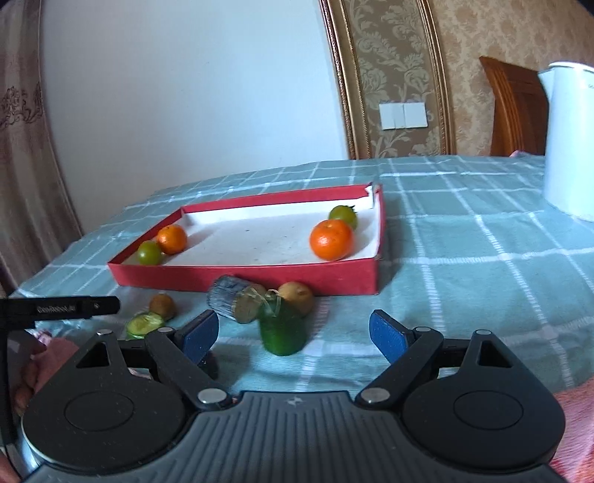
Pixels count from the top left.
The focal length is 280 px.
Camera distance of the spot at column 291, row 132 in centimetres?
It's 92 centimetres away.
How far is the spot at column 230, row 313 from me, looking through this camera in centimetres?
20 centimetres or so.
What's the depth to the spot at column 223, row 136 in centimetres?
Its depth is about 92 centimetres.
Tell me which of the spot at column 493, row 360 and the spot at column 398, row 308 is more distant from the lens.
That's the spot at column 398, row 308.
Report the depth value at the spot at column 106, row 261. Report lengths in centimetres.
I'd estimate 40 centimetres.
